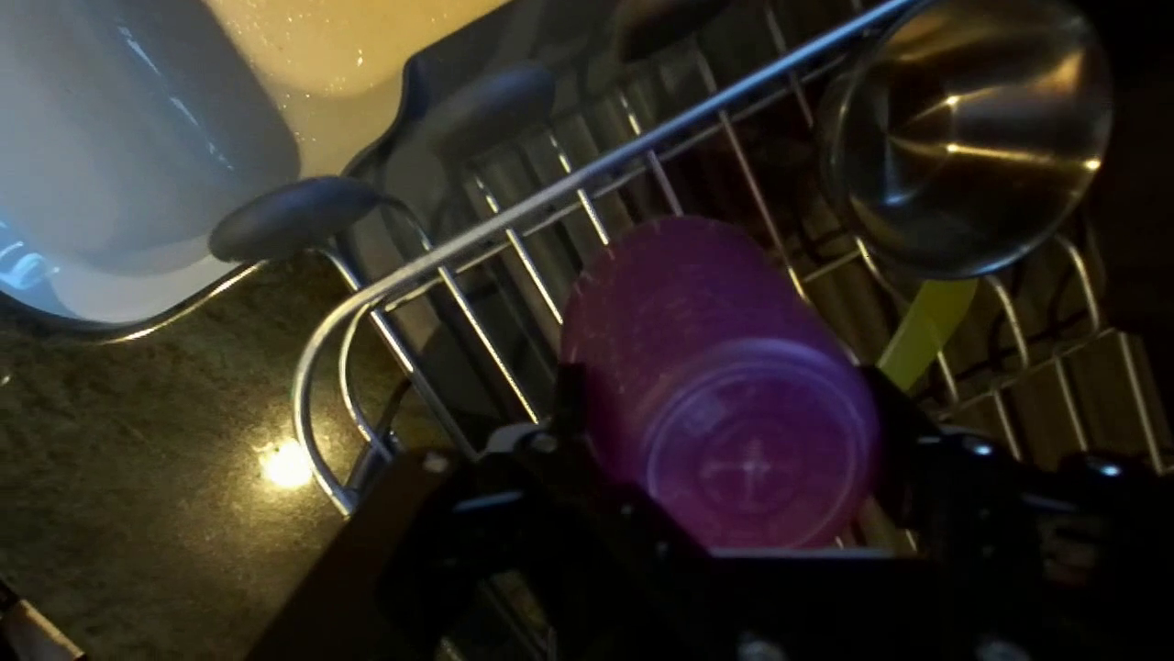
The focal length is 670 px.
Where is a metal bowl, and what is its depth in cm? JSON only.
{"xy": [981, 138], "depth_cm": 23.8}
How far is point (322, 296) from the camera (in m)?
0.310
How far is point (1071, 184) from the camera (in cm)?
21.4
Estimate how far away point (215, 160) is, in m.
0.459
